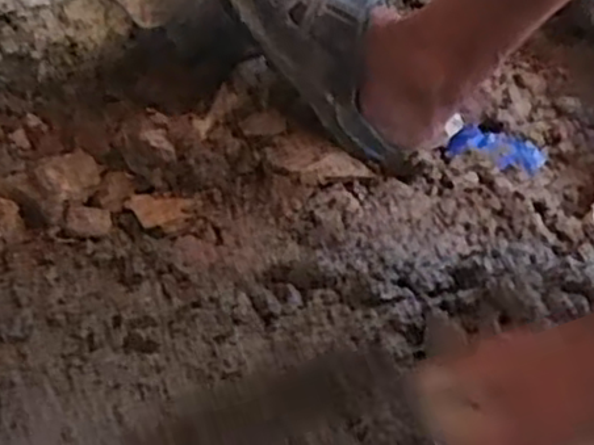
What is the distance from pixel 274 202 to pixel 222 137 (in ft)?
0.258

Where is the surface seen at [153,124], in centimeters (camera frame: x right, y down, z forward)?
(-12.2, -8.3, 72.8)

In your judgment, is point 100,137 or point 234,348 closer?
point 234,348

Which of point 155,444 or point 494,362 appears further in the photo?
point 155,444

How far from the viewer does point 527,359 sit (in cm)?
42.6

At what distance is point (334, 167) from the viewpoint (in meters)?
0.736

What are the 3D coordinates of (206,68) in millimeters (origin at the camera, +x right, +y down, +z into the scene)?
(-84, -144, 805)

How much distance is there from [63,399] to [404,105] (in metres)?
0.351

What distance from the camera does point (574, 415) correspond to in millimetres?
435

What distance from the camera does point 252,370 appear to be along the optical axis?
22.13 inches

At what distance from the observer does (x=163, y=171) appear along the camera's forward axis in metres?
0.737

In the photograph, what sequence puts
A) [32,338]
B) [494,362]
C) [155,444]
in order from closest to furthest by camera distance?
[494,362], [155,444], [32,338]

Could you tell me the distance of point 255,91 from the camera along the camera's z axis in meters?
0.763

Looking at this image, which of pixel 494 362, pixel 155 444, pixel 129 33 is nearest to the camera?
pixel 494 362

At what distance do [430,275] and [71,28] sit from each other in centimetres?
37.1

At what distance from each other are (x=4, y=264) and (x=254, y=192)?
0.672 feet

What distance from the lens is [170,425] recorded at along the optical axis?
52.9cm

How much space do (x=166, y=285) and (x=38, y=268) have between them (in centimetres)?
10.9

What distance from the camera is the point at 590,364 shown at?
1.379 ft

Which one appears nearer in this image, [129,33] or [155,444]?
[155,444]

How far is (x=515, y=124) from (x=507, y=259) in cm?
20.6

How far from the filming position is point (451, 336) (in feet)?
1.912

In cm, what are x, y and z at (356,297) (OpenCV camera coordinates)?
(4.1, 5.2, 60.6)
